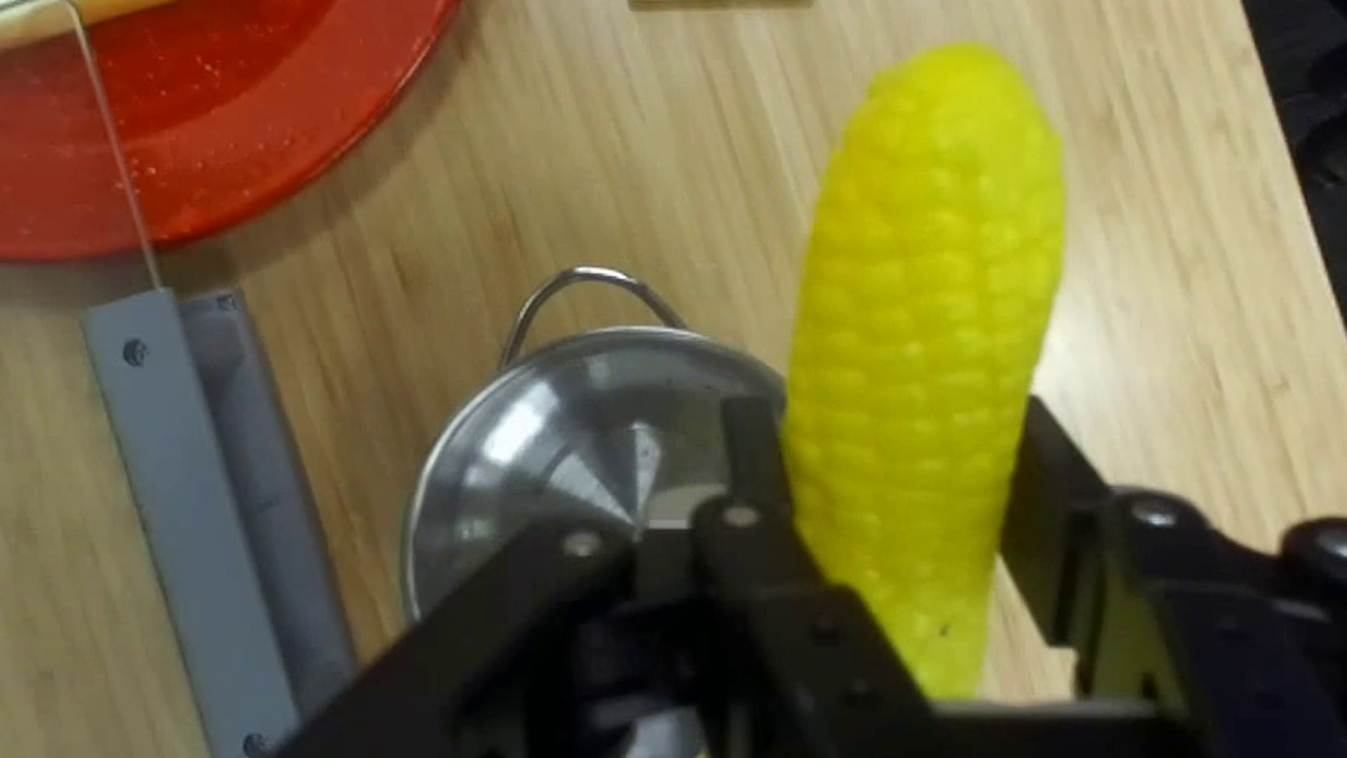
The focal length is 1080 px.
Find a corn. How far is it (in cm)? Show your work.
Location: (924, 344)
Edge pixels: (792, 338), (1031, 386)
Size in the image = √((1031 − 792)² + (386 − 338)²) = 244 px
Physical size ≈ 3.3 cm
Depth = focal length × physical size / size in the image = 1080 × 3.3 / 244 = 14.6 cm
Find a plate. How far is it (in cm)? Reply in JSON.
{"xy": [345, 38], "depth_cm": 30.8}
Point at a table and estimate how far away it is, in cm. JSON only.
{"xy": [580, 140], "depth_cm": 32.5}
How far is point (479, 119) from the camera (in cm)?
32.4
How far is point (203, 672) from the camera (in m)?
0.260
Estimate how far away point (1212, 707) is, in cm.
8.8
